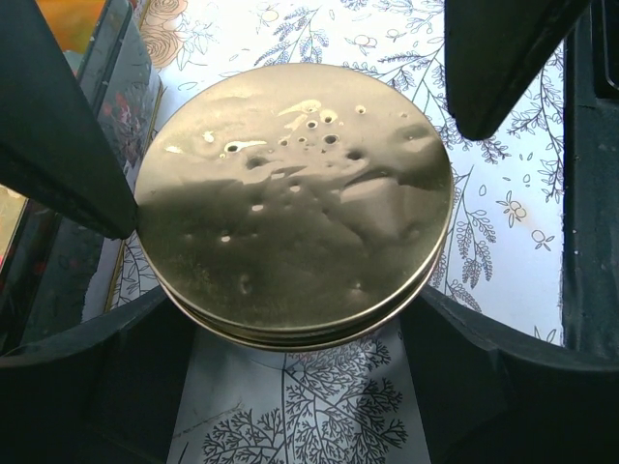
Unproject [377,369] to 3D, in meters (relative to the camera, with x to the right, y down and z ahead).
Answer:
(0.028, 0.049, 0.139)

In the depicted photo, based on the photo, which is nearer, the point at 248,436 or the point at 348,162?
the point at 348,162

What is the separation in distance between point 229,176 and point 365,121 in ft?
0.128

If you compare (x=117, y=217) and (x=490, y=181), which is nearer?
(x=117, y=217)

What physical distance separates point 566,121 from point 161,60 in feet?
0.738

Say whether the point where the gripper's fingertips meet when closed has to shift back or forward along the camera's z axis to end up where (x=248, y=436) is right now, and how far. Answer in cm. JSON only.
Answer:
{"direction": "back", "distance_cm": 2.0}

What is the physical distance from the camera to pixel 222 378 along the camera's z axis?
0.138 metres

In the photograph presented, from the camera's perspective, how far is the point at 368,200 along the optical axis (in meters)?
0.092

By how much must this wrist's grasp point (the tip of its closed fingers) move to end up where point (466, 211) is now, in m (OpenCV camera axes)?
(0.075, -0.029, 0.021)

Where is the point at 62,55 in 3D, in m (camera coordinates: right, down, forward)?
(-0.051, -0.038, 0.079)

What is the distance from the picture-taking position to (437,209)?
0.294 ft

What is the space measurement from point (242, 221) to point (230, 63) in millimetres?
156

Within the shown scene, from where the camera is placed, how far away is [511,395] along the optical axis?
69 mm

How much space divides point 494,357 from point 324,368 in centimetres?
7.6

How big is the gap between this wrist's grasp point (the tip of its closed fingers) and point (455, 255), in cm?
6.8

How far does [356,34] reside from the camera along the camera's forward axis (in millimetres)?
226

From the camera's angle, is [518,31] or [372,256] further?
[372,256]

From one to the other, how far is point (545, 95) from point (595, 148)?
38mm

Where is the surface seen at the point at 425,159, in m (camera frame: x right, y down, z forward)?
(0.031, -0.019, 0.096)

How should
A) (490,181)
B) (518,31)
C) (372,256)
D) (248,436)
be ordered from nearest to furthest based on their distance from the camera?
(518,31) < (372,256) < (248,436) < (490,181)

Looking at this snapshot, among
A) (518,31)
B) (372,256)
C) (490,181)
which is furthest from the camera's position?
(490,181)

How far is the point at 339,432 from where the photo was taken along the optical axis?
0.130 metres

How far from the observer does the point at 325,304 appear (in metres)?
0.082

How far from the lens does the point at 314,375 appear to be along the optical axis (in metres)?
0.138

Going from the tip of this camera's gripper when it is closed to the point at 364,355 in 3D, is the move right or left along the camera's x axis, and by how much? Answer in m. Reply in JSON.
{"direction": "right", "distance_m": 0.025}

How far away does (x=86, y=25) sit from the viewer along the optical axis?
18.3 cm

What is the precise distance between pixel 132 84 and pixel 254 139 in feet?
0.330
